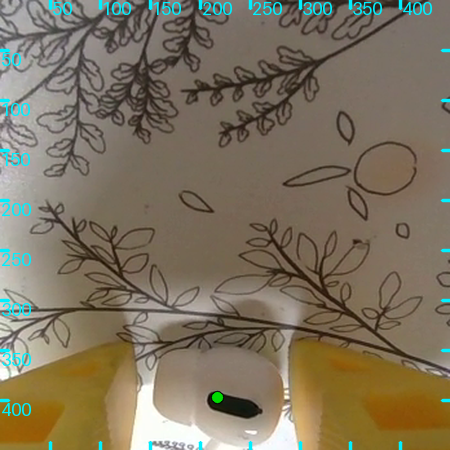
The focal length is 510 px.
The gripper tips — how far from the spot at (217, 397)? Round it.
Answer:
1 cm
